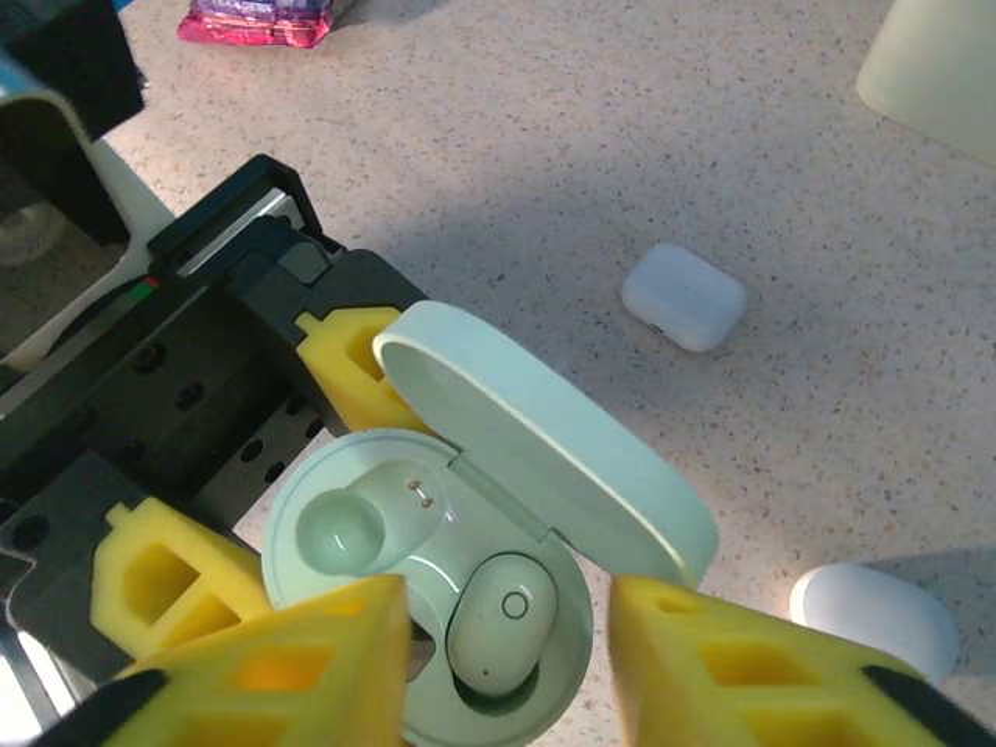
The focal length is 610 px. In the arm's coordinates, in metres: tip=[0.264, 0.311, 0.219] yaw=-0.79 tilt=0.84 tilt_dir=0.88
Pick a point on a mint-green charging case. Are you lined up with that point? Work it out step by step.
Mint-green charging case: at (428, 576)
Going straight down, the gripper lands at: (511, 606)
Offset right in the image ~ -0.014 m
Offset up in the image ~ 0.004 m
Image right, in the arm's axes = (cos(yaw), sin(yaw)) = (cos(-0.79), sin(-0.79)) = (0.704, -0.710)
Image up, in the arm's axes = (-sin(yaw), cos(yaw)) = (0.710, 0.704)
Move = offset right * image right + offset up * image up = -0.014 * (0.704, -0.710) + 0.004 * (0.710, 0.704) = (-0.007, 0.013) m
New position = tip + move = (0.264, 0.311) + (-0.007, 0.013) = (0.257, 0.324) m
Distance to move = sqrt((-0.007)**2 + 0.013**2) = 0.015 m
Lined up (within 0.02 m)? 0.015 < 0.02, so yes
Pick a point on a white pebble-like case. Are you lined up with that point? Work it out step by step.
White pebble-like case: at (683, 298)
Going straight down, the gripper lands at: (511, 606)
Offset right in the image ~ 0.071 m
Offset up in the image ~ 0.150 m
Image right, in the arm's axes = (cos(yaw), sin(yaw)) = (cos(-0.79), sin(-0.79)) = (0.704, -0.710)
Image up, in the arm's axes = (-sin(yaw), cos(yaw)) = (0.710, 0.704)
Move = offset right * image right + offset up * image up = 0.071 * (0.704, -0.710) + 0.150 * (0.710, 0.704) = (0.156, 0.055) m
New position = tip + move = (0.264, 0.311) + (0.156, 0.055) = (0.420, 0.366) m
Distance to move = sqrt(0.156**2 + 0.055**2) = 0.165 m
Lined up (within 0.02 m)? 0.165 >= 0.02, so no
